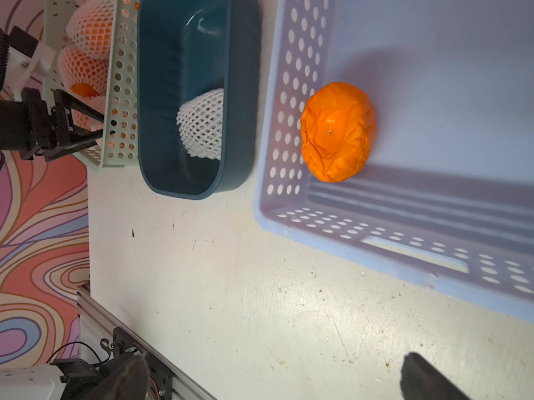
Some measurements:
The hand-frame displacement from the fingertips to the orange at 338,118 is five centimetres to the right, six centimetres up and seventeen centimetres forward.
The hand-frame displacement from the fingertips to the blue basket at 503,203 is seventeen centimetres to the right, one centimetre up and twelve centimetres forward.
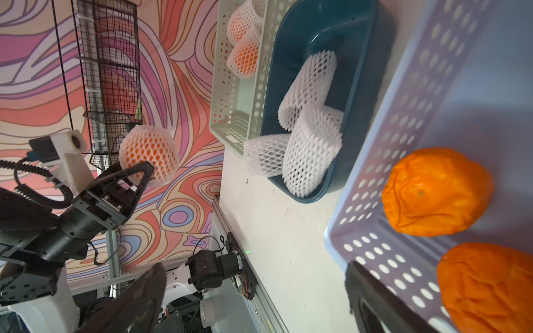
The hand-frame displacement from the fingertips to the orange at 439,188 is fourteen centimetres to the right, one centimetre up and six centimetres forward.
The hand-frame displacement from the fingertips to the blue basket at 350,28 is twelve centimetres to the right, thirteen centimetres up and twenty-four centimetres forward.
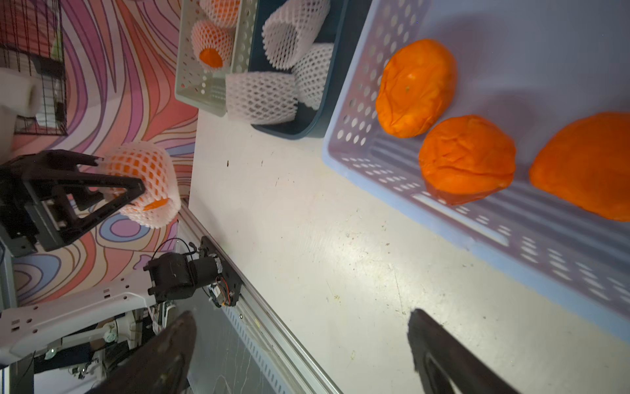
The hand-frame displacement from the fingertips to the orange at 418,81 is ten centimetres to the right, nine centimetres up and fifteen centimetres forward.
